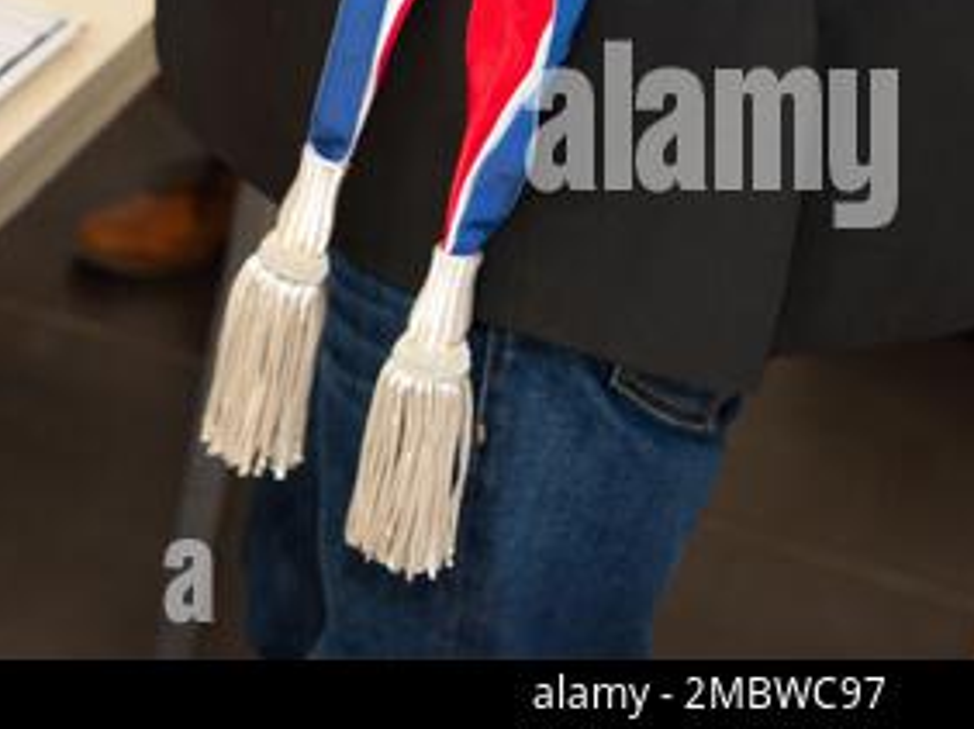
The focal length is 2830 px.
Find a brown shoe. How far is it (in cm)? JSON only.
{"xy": [160, 229], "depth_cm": 219.6}
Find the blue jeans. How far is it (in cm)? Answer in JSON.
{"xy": [523, 506], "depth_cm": 136.5}
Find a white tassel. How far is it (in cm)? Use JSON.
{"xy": [274, 333], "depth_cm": 132.2}
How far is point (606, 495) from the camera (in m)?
1.372
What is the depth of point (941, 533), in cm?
218.3
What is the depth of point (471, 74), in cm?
126.8
